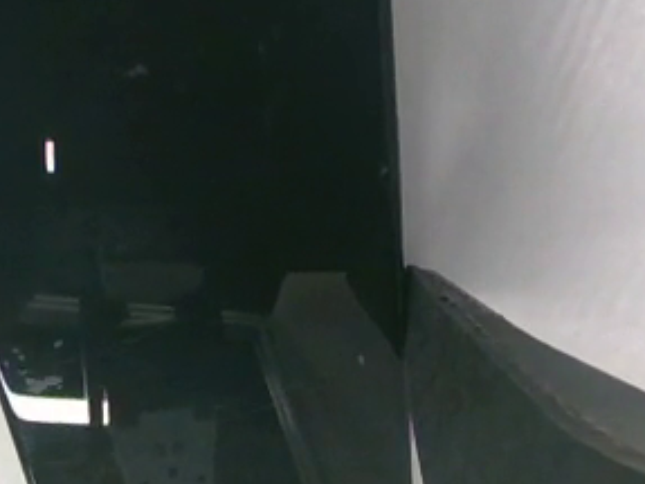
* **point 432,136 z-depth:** 0.144 meters
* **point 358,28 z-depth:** 0.120 meters
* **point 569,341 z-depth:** 0.161 meters
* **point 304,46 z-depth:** 0.120 meters
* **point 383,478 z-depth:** 0.160 meters
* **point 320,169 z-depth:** 0.130 meters
